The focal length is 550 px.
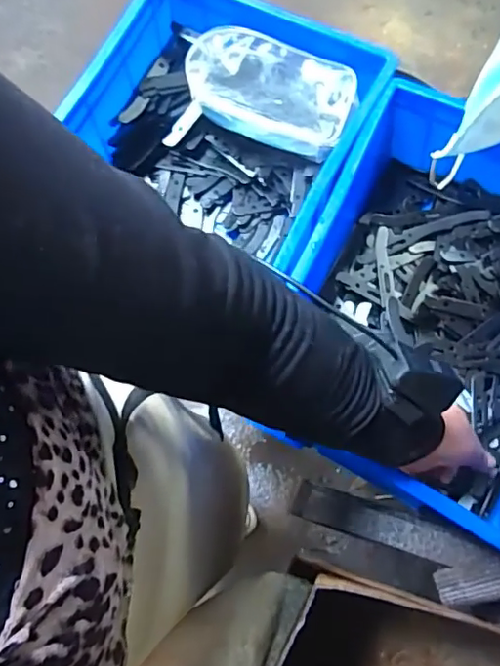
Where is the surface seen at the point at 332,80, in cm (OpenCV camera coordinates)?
(10.2, -29.9, 64.9)

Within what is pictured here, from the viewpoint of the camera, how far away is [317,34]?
0.64m

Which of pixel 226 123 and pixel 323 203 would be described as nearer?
pixel 323 203

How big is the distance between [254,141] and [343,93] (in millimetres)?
120

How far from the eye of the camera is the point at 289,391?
1.074 feet

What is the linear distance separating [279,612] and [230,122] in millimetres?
525

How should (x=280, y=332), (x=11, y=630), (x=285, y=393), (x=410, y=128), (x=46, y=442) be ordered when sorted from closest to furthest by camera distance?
(x=11, y=630) < (x=46, y=442) < (x=280, y=332) < (x=285, y=393) < (x=410, y=128)

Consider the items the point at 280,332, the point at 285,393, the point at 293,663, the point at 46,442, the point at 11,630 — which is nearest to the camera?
the point at 11,630

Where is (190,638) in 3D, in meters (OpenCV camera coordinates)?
(-0.055, 0.306, 0.554)

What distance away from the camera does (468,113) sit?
0.34 meters

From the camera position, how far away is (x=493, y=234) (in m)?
0.62

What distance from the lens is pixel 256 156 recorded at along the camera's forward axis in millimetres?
683

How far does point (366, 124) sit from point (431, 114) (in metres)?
0.09

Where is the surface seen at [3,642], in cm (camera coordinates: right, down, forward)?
(-7.8, 10.0, 18.6)

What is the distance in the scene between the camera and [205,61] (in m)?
0.64

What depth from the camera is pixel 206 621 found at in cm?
56.6

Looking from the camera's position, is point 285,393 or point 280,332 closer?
point 280,332

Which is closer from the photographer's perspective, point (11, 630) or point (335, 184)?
point (11, 630)

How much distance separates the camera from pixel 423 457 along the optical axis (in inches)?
17.01

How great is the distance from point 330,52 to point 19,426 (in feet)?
1.94

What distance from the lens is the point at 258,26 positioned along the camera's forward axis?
65.1 centimetres

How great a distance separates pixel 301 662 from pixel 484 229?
1.671ft

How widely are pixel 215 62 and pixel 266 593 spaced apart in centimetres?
56.2
